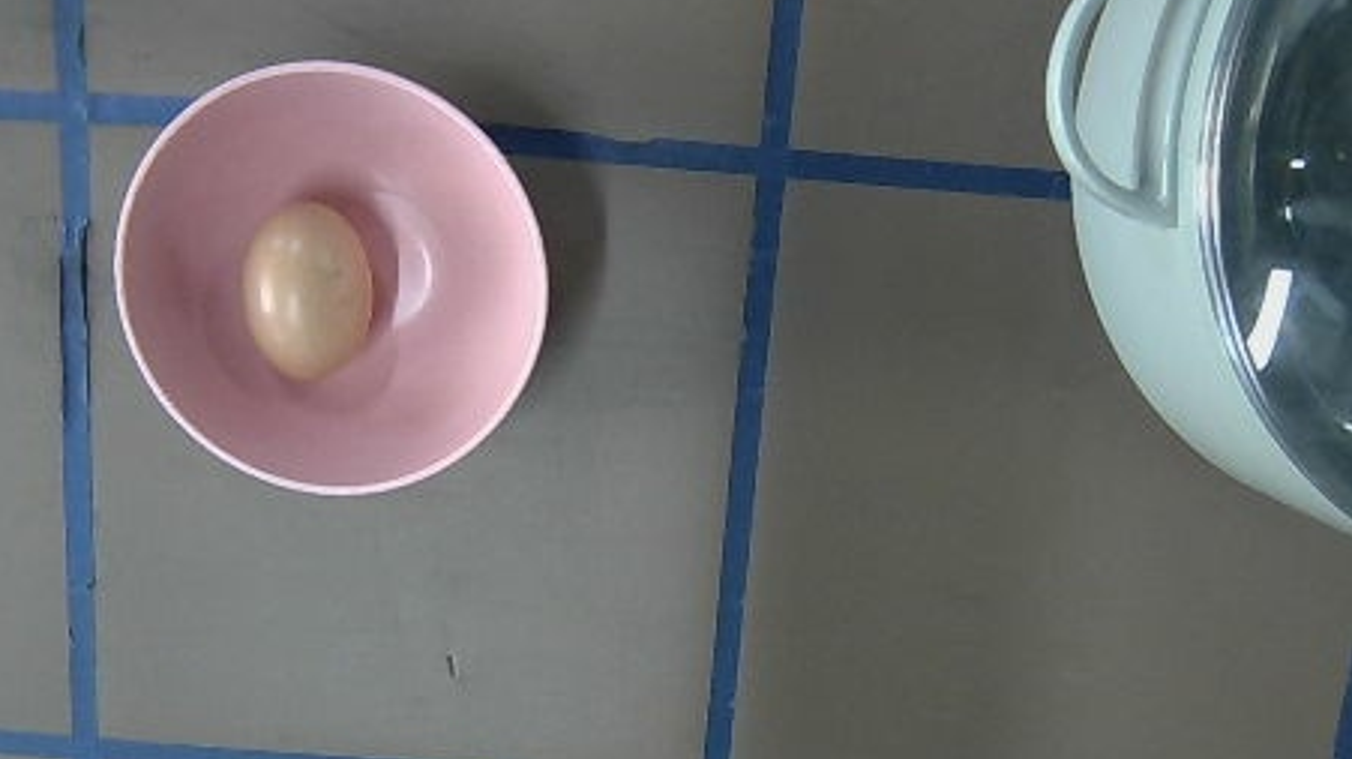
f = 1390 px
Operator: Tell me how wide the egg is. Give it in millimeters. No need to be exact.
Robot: 42 mm
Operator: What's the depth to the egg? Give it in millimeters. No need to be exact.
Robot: 452 mm
